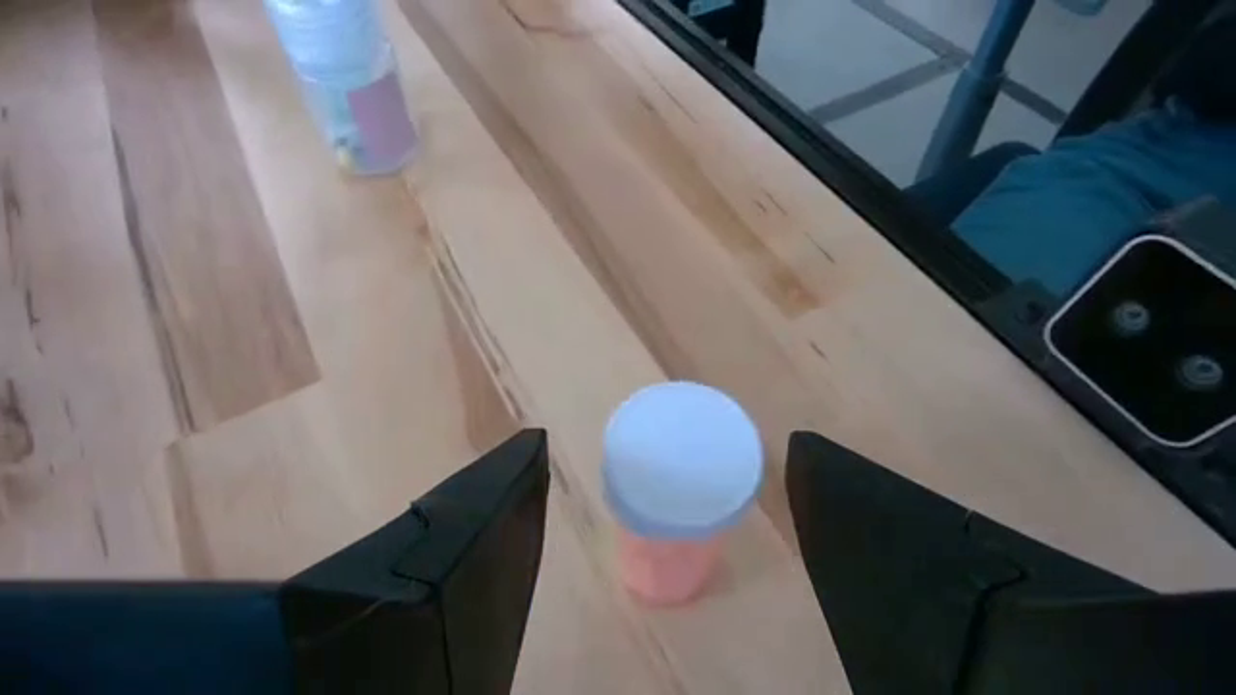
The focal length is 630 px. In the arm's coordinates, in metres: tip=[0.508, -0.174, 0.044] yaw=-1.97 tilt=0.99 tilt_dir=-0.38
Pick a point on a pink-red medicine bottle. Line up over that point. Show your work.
Pink-red medicine bottle: pixel (674, 506)
Where the gripper would land: (680, 462)
Offset right in the picture ~ -0.002 m
Offset up in the picture ~ -0.013 m
Picture right, in the arm's axes = (cos(yaw), sin(yaw)) = (cos(-1.97), sin(-1.97)) = (-0.389, -0.921)
Picture up, in the arm's axes = (-sin(yaw), cos(yaw)) = (0.921, -0.389)
Move = offset right * picture right + offset up * picture up = -0.002 * (-0.389, -0.921) + (-0.013) * (0.921, -0.389) = (-0.011, 0.007) m
New position = tip + move = (0.508, -0.174) + (-0.011, 0.007) = (0.497, -0.167) m
Length of the move = sqrt((-0.011)**2 + 0.007**2) = 0.013 m
Already lined up (within 0.02 m)? 0.013 < 0.02, so yes
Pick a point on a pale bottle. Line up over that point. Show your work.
Pale bottle: pixel (356, 87)
Where the gripper would land: (680, 462)
Offset right in the picture ~ -0.097 m
Offset up in the picture ~ 0.140 m
Picture right, in the arm's axes = (cos(yaw), sin(yaw)) = (cos(-1.97), sin(-1.97)) = (-0.389, -0.921)
Picture up, in the arm's axes = (-sin(yaw), cos(yaw)) = (0.921, -0.389)
Move = offset right * picture right + offset up * picture up = -0.097 * (-0.389, -0.921) + 0.140 * (0.921, -0.389) = (0.167, 0.035) m
New position = tip + move = (0.508, -0.174) + (0.167, 0.035) = (0.675, -0.139) m
Length of the move = sqrt(0.167**2 + 0.035**2) = 0.171 m
Already lined up (within 0.02 m)? 0.171 >= 0.02, so no
